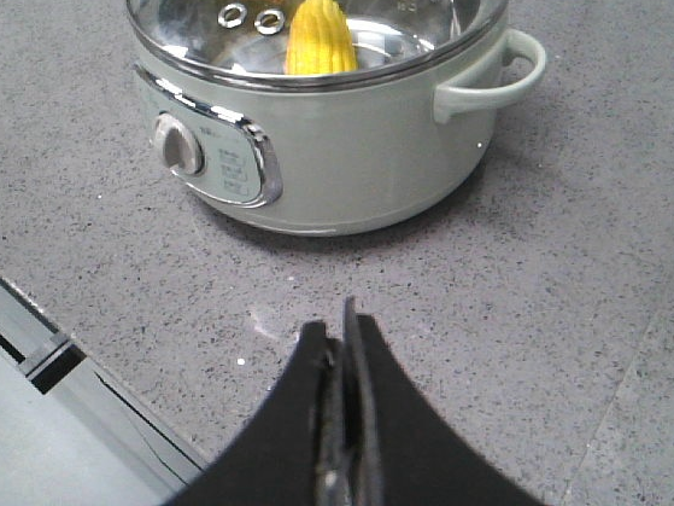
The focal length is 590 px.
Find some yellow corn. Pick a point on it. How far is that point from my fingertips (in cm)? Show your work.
Where the fingertips would meet: pixel (344, 365), depth: about 11.7 cm
Yellow corn: pixel (317, 36), depth: about 41.1 cm
Ahead = object depth - fingertip depth = 41.1 - 11.7 = 29.4 cm
Right of the fingertips: about -1.1 cm
Down from the fingertips: about -14.6 cm
Total distance = sqrt(ahead^2 + right^2 + down^2) = sqrt(29.4^2 + (-1.1)^2 + (-14.6)^2) = 32.8 cm
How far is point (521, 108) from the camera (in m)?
0.490
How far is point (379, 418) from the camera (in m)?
0.079
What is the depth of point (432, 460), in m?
0.069
